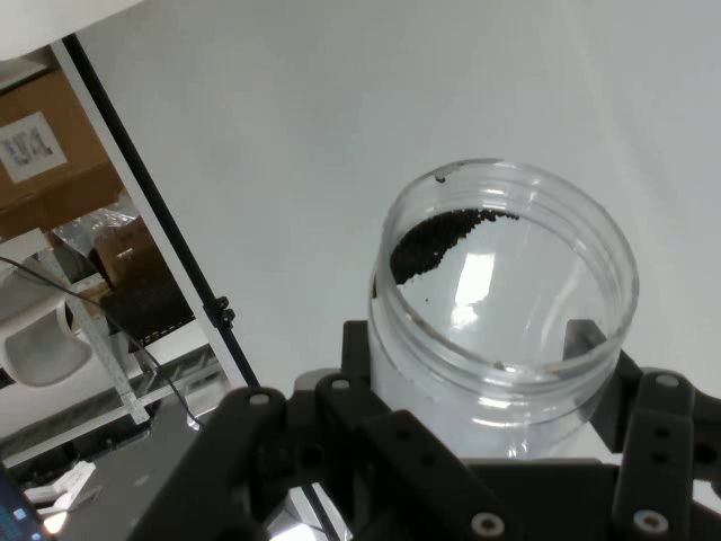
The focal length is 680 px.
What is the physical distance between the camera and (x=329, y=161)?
1.055 metres

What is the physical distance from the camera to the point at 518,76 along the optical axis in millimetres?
1001

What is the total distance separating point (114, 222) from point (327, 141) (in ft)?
1.720

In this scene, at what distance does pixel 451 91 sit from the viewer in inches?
39.99

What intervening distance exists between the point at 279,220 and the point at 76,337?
1.509 m

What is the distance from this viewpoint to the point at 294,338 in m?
1.133

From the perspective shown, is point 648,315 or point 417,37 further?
point 648,315

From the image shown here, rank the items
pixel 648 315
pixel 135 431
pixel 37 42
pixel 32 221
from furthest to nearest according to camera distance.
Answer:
pixel 135 431, pixel 32 221, pixel 648 315, pixel 37 42

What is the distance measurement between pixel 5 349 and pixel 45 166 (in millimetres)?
1114

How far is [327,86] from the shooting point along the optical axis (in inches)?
40.35

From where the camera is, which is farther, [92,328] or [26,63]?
[92,328]

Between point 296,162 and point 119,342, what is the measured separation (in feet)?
7.167

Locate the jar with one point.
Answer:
(501,310)

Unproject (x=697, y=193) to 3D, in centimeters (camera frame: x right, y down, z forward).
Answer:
(50.3, -11.4, 102.8)

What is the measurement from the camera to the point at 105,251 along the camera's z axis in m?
1.700

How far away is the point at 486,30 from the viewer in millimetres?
985

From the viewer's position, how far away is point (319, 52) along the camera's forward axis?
3.320 ft

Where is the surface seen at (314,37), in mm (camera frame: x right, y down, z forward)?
(-68, -341, 1006)
